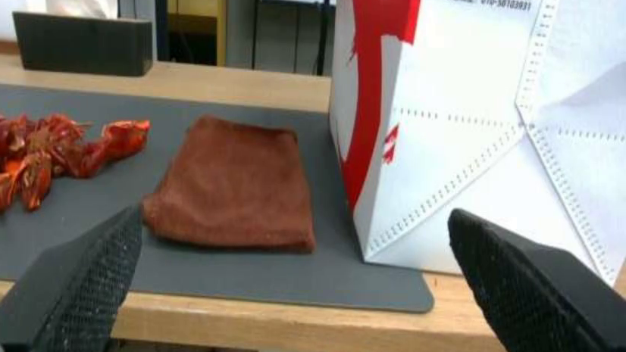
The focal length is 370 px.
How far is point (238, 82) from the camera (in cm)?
71.7
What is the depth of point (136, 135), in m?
0.414
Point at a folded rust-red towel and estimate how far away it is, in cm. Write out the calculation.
Pixel: (235, 183)
Edges: (162, 179), (308, 185)
Apparent size = sqrt((308 - 162)^2 + (185 - 179)^2) = 146 px
Actual size ≈ 13.7 cm
Depth = focal length * actual size / apparent size = 370 * 13.7 / 146 = 34.7 cm
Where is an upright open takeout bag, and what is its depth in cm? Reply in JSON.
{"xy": [496, 93], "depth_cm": 23.9}
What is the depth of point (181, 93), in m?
0.622
